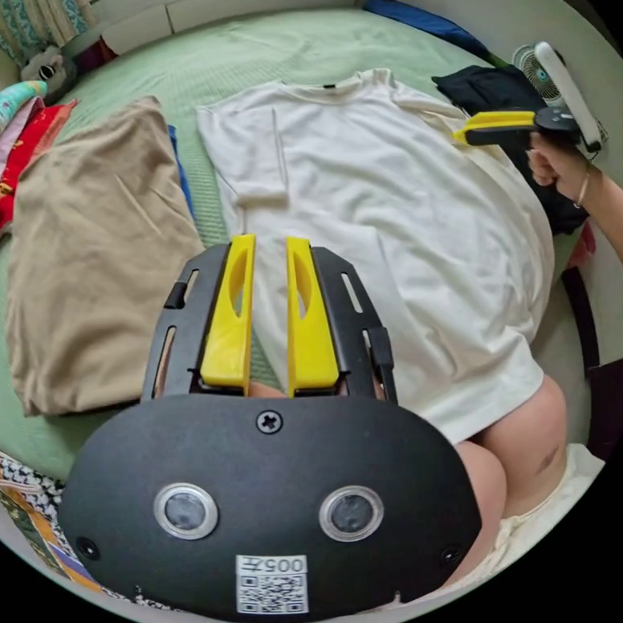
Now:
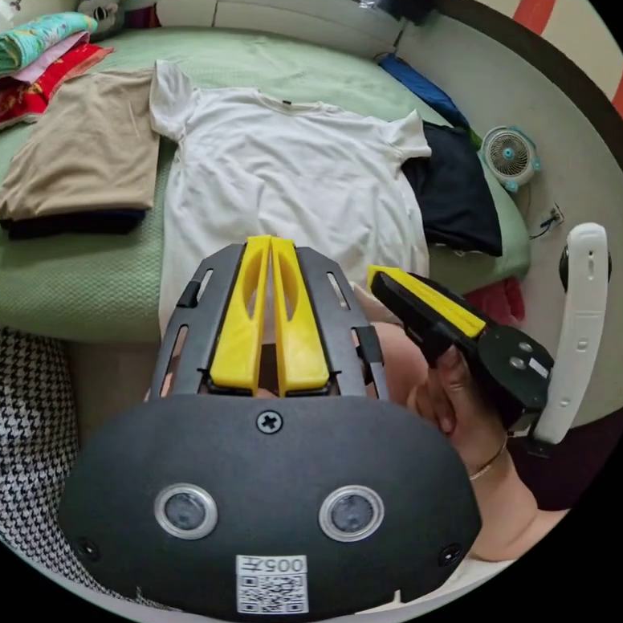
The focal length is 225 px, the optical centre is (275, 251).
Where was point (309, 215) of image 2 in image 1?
[453, 266]
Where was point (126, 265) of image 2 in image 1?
hidden
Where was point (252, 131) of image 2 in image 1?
[311, 148]
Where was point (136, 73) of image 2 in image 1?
[106, 125]
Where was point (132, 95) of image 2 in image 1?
[116, 163]
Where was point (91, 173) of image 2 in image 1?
[118, 332]
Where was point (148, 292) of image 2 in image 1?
hidden
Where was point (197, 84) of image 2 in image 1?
[197, 102]
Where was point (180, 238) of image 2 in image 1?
hidden
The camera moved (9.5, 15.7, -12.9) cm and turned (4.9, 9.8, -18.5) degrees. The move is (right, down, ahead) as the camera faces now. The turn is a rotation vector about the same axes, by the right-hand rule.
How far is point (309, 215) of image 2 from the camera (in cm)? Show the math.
In image 1: (453, 266)
Lens distortion: too large to triangulate
Depth ≈ 37.2 cm
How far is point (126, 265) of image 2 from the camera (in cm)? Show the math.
In image 1: hidden, so can't triangulate
Depth ≈ 29.2 cm
